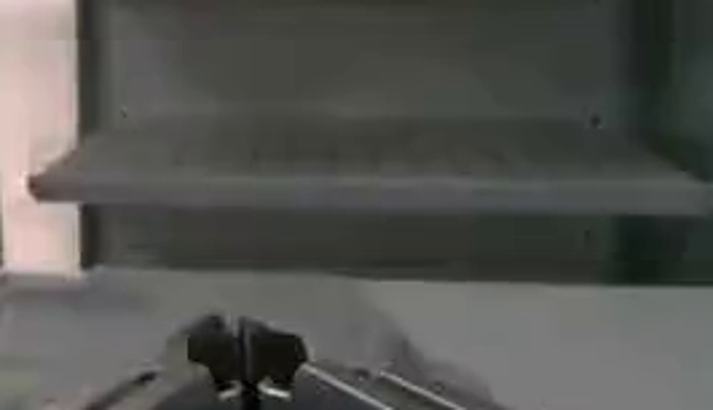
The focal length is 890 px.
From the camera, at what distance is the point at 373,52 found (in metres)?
1.50

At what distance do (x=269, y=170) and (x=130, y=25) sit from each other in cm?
45.9

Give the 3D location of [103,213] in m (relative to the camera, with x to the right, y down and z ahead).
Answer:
(-0.451, 0.015, 1.534)

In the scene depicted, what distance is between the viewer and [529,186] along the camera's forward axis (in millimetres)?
1179

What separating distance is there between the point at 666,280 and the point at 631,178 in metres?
0.35

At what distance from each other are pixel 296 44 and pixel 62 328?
1028 millimetres

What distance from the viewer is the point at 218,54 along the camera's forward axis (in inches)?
58.84

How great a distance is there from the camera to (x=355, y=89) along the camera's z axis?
1516 millimetres

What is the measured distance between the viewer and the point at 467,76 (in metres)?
1.51

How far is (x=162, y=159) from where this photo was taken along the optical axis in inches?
49.11

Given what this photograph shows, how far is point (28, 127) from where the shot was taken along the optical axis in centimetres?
174.1

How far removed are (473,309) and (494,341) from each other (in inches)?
1.95

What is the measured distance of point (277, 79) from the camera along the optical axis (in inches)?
59.35

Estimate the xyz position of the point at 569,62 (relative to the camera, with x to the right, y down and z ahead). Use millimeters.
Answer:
(341, -234, 1511)

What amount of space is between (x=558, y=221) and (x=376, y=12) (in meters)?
0.46

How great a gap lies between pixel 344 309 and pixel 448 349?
0.08 meters

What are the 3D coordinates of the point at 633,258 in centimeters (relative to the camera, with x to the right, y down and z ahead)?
(44.4, 8.5, 154.0)

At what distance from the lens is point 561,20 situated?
1.49 metres
